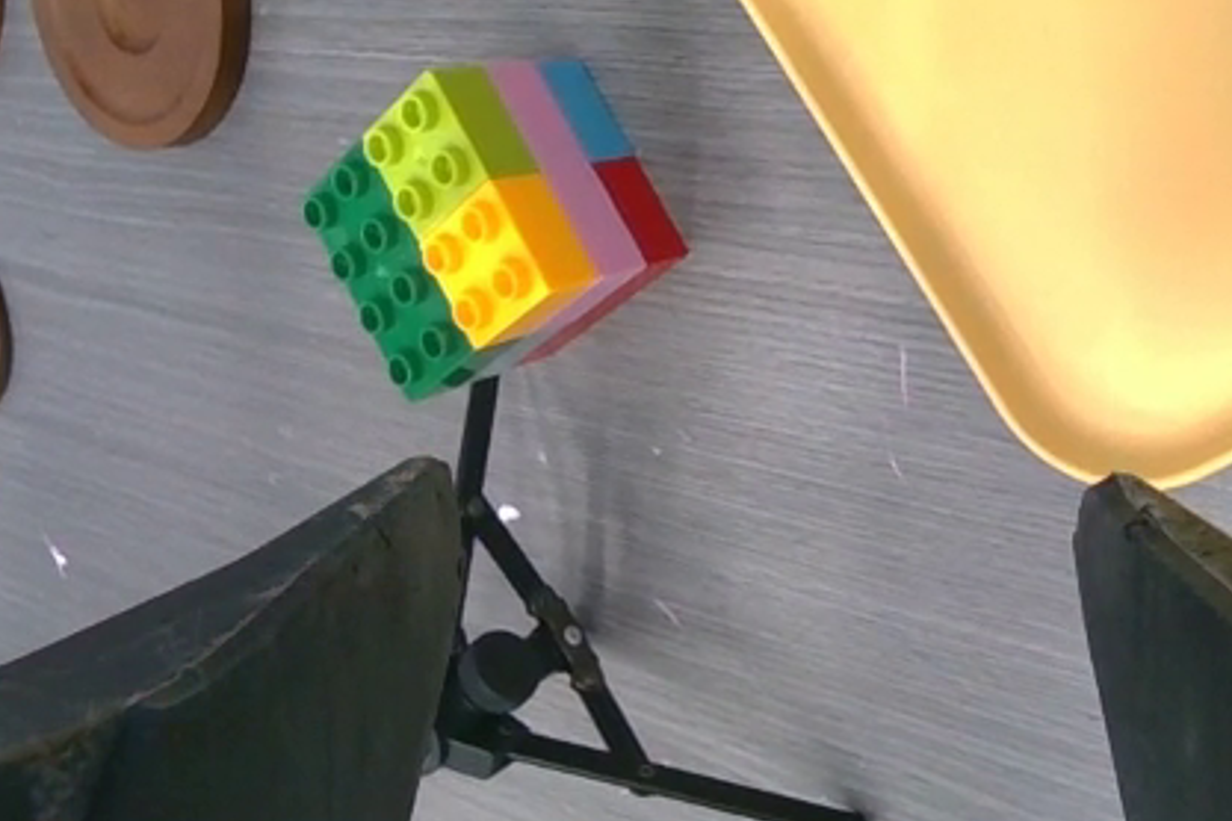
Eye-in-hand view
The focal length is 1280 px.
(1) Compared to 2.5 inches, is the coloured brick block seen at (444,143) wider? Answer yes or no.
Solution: no
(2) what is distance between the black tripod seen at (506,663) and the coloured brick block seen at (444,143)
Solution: 5 inches
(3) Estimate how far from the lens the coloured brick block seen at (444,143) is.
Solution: 12 inches
